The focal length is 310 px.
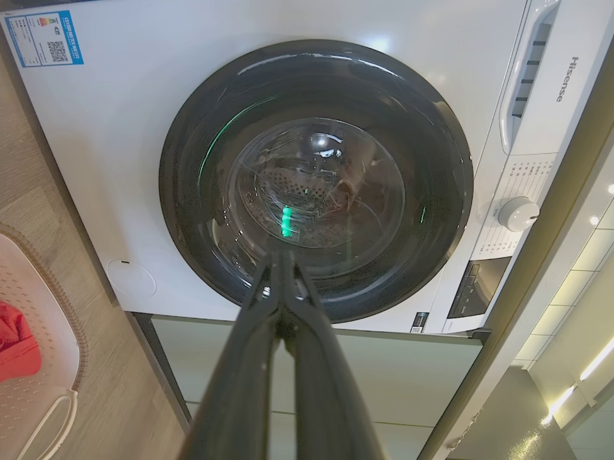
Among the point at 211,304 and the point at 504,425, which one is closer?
the point at 211,304

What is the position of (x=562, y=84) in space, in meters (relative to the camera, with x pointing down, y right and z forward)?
(-0.182, 0.319, 0.390)

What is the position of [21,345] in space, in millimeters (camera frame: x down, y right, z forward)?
(161, -395, 404)

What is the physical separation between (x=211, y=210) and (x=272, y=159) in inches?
5.18

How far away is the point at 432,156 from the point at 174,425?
4.094 ft

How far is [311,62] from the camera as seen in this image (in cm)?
36.9

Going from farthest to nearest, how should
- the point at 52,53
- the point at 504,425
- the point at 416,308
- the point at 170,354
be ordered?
the point at 504,425 > the point at 170,354 > the point at 416,308 > the point at 52,53

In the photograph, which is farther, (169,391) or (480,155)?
(169,391)

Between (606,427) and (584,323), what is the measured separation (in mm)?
422

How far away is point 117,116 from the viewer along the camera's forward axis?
45.7cm

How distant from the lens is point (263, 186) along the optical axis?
1.721ft

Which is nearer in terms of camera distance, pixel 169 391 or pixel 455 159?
pixel 455 159

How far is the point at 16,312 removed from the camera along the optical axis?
406 mm

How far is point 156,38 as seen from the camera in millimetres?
393

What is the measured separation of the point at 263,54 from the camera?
37.4cm

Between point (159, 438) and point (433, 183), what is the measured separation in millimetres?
1160

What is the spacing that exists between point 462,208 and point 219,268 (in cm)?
40.6

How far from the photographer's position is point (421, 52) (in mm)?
380

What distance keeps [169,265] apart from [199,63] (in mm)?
390

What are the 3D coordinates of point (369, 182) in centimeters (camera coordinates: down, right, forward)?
(-7.6, 9.8, 49.9)

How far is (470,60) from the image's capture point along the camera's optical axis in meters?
0.381

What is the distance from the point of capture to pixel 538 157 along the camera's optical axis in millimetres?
444

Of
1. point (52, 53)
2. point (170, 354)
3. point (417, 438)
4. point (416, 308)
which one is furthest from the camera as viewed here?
point (417, 438)
